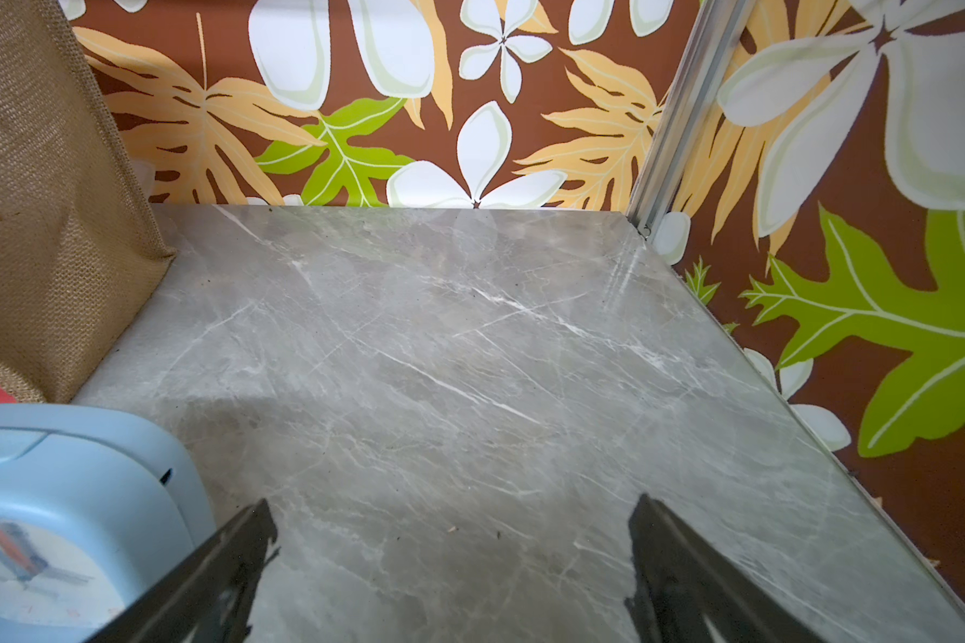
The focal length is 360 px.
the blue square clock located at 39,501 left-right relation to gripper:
left
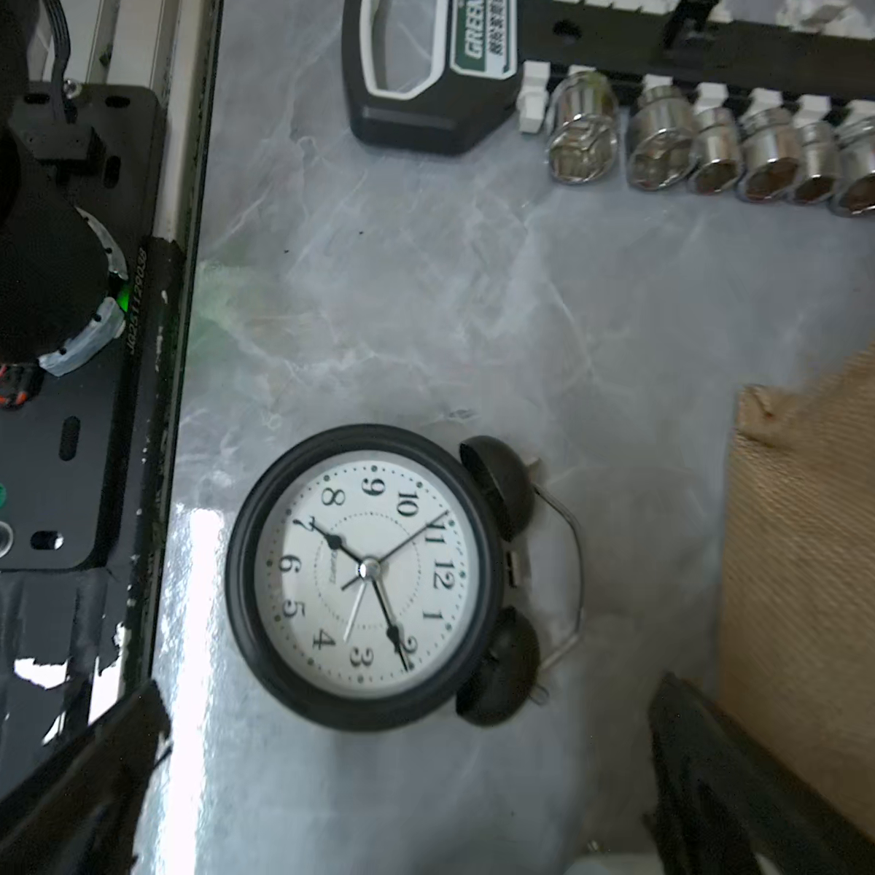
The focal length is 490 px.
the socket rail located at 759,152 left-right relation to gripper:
right
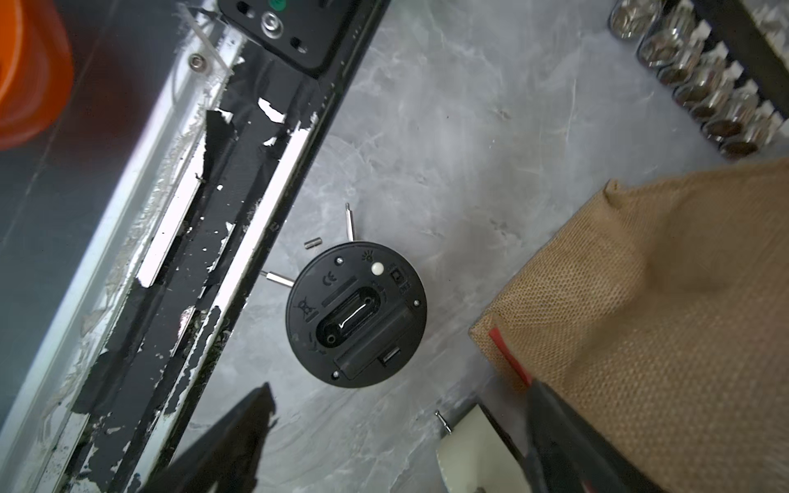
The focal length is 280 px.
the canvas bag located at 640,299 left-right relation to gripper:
right
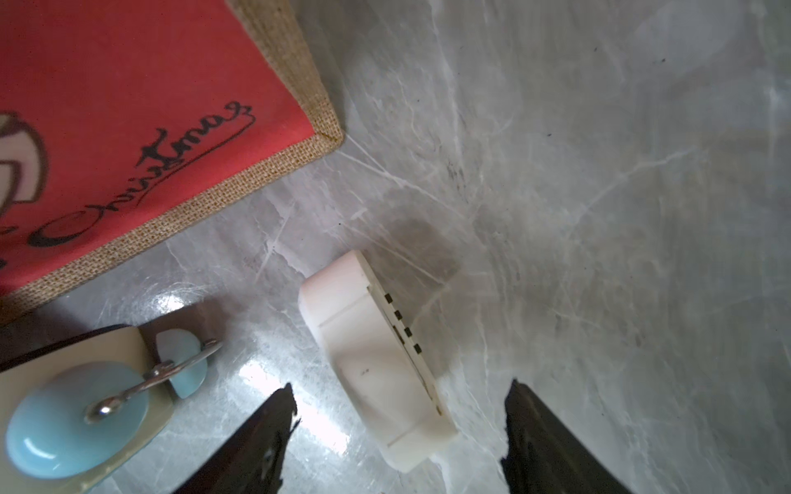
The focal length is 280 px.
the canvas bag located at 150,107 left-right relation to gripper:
left
